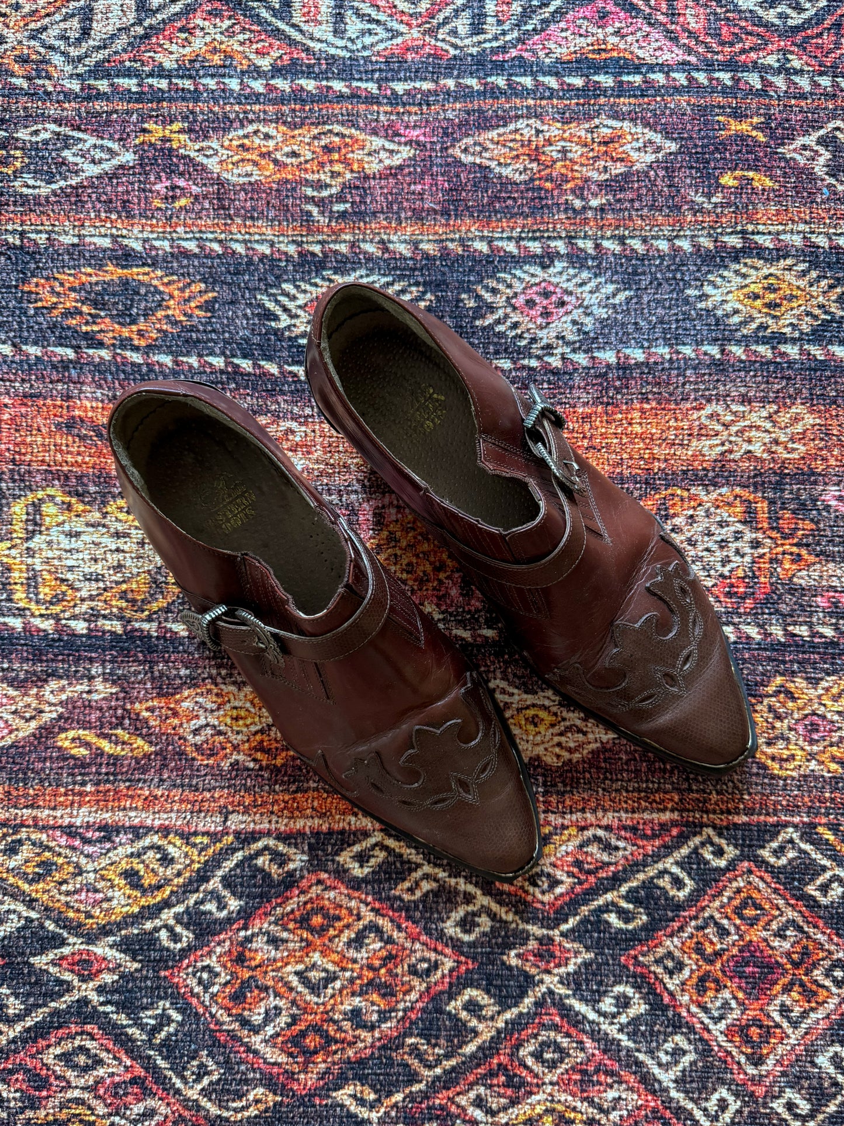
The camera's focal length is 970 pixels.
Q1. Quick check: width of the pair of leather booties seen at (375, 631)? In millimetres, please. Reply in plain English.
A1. About 192 millimeters across.

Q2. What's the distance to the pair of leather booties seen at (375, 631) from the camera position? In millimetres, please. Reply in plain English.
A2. 400 millimeters or so.

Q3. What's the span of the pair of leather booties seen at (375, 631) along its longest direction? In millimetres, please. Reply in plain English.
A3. I'd say 315 millimeters.

